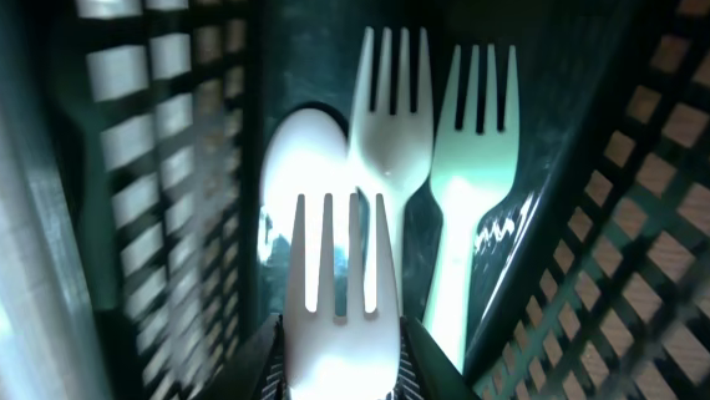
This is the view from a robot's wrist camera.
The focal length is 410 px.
Q: which of the spot at pixel x=99, y=47 and the spot at pixel x=481, y=192 does the camera see from farther away
A: The spot at pixel x=481, y=192
Q: which of the spot at pixel x=265, y=190 and the spot at pixel x=449, y=0 does the camera see from farther away
A: The spot at pixel x=265, y=190
Q: Estimate the true distance between the spot at pixel x=99, y=47 and the spot at pixel x=665, y=373. Answer in centimetres.
A: 12.2 centimeters
